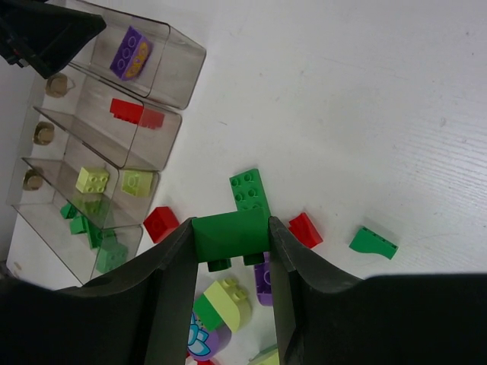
Q: If the dark green lego seen at column 367, row 242 and the purple brick seen at column 132, row 55 were slid sideways until both sat on one line of sight from the camera, which would block the view of the other, the purple brick seen at column 132, row 55 or the dark green lego seen at column 367, row 242?
A: the dark green lego
Q: If a robot asked for the rightmost of the dark green lego seen at column 367, row 242 and the yellow-green lego seen at column 225, row 296 picked the dark green lego seen at column 367, row 242, did it make a mistake?
A: no
Q: Someone directly in front of the camera, looking back at it, wants to face the dark green lego seen at column 367, row 242. Should they turn right or left?
A: left
Q: Using top-left origin pixel coordinates, which of the yellow-green lego seen at column 225, row 296 or the purple brick seen at column 132, row 55 has the maximum vertical coordinate?
A: the yellow-green lego
Q: Which sideways nudge to the purple brick seen at column 132, row 55 is the risky one with the yellow-green lego seen at column 225, row 296 nearby, left or right from the camera's view?
A: right
Q: In pixel coordinates where y counts downward from the top row, which of the purple brick seen at column 132, row 55 or the yellow-green lego seen at column 225, row 296 has the smaller y value?
A: the purple brick
